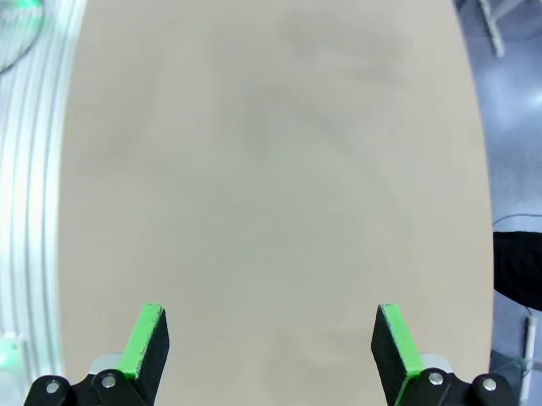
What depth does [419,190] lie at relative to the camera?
473 mm

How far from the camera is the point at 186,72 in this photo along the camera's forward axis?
428 mm

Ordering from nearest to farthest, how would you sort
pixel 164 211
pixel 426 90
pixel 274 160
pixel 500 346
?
pixel 164 211 → pixel 274 160 → pixel 426 90 → pixel 500 346

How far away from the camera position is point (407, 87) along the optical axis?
0.492 m

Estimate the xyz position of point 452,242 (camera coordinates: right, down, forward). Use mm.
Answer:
(258, 54, 477)

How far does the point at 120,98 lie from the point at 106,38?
0.308 feet

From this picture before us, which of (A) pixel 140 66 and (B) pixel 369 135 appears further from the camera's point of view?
(B) pixel 369 135

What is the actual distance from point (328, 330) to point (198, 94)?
325 mm

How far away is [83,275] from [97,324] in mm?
58

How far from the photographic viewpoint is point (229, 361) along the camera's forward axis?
39.4 centimetres

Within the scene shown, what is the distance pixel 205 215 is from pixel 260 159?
0.092 m

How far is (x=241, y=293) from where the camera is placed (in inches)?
16.06

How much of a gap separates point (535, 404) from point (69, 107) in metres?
2.438

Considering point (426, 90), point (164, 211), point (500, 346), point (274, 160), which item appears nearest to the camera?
point (164, 211)

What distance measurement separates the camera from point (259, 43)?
1.483 feet

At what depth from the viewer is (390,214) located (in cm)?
46.0

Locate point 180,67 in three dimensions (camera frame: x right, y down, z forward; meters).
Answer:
(-0.110, -0.169, 0.427)

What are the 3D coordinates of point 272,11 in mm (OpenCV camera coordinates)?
(4, -265, 463)

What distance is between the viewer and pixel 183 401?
37.6 cm

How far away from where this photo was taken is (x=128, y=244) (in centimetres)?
38.9

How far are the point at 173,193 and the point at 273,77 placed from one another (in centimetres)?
19.1

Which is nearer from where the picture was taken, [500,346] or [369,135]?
[369,135]
